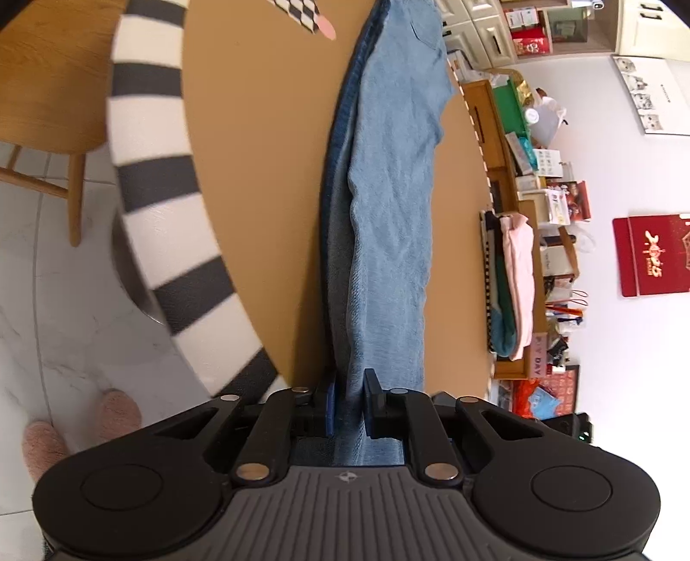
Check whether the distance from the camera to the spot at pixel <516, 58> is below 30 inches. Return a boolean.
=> False
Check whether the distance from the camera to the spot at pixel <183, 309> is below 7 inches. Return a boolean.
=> True
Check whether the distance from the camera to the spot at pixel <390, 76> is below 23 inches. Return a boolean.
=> True
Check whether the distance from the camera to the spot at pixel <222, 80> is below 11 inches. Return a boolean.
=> True
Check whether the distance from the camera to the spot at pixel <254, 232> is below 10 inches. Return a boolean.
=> True
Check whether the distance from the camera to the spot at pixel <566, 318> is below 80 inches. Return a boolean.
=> True
